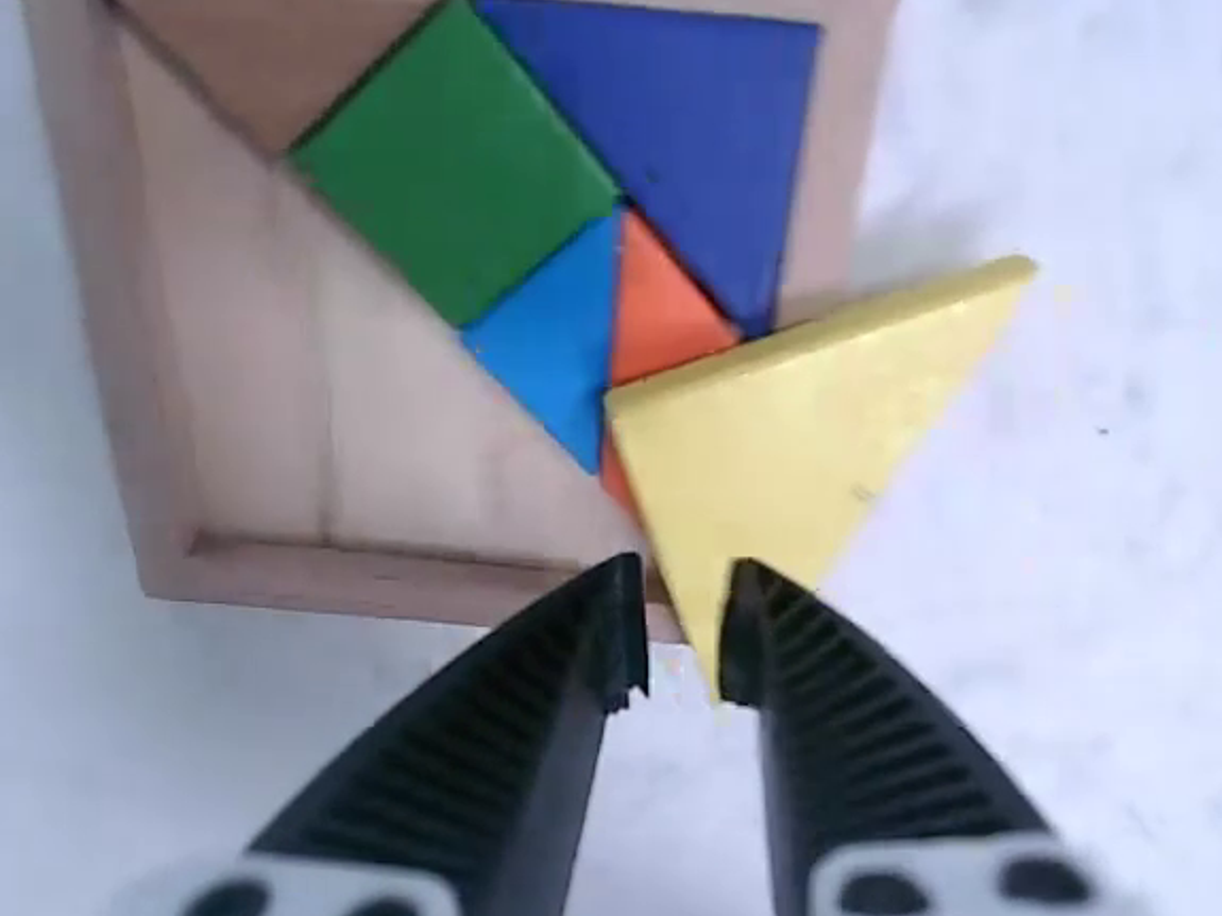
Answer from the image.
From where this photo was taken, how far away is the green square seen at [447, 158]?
0.147 m
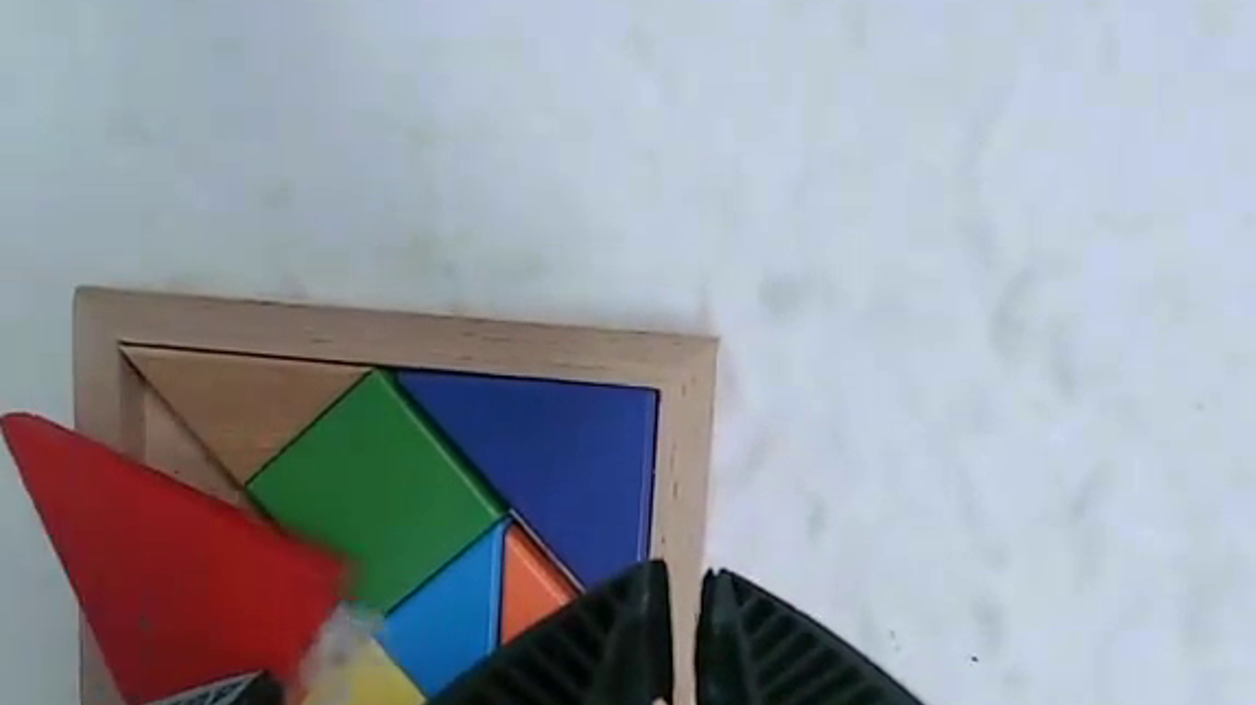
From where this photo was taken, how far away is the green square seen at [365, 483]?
0.187 m
